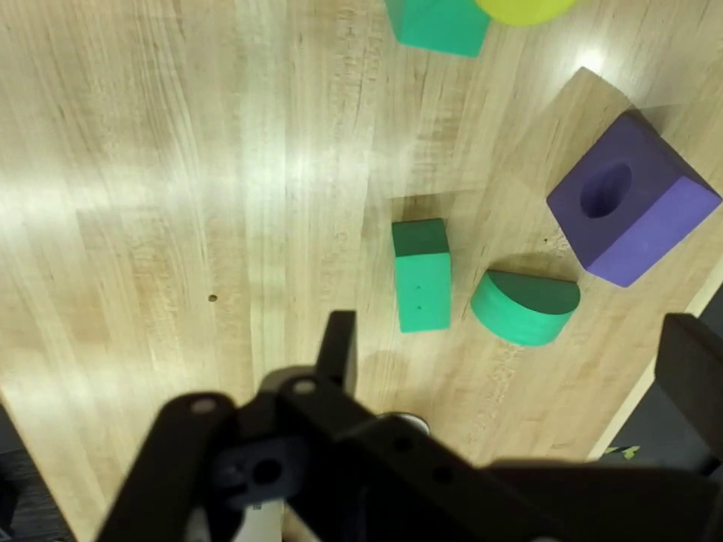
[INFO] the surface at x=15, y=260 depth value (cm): 38.9
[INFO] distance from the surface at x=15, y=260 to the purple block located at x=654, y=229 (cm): 40.4
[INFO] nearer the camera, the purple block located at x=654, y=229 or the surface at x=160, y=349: purple block located at x=654, y=229
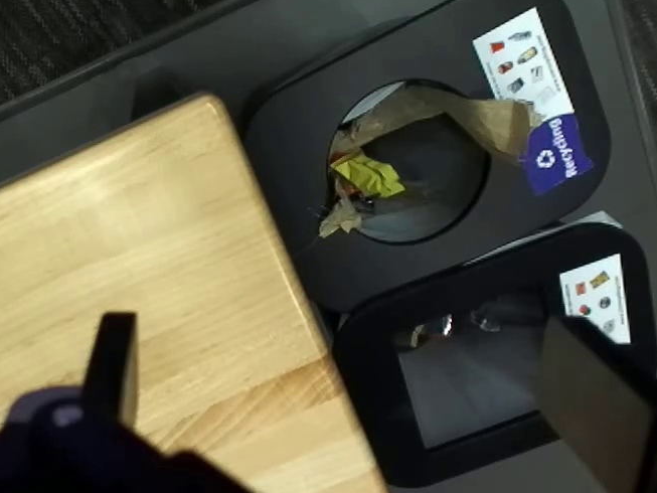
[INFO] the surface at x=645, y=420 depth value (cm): 13.5
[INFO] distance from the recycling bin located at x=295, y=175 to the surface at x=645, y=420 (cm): 80.4
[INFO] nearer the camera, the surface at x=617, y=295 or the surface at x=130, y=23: surface at x=617, y=295
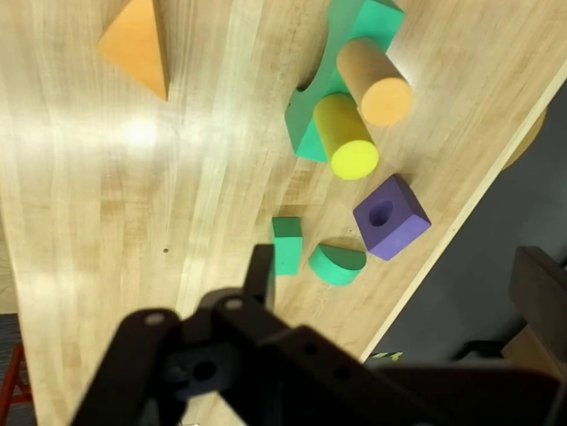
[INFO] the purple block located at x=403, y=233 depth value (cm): 50.2
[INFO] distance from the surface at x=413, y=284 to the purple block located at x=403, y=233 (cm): 23.5
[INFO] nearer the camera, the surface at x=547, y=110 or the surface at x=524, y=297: surface at x=524, y=297
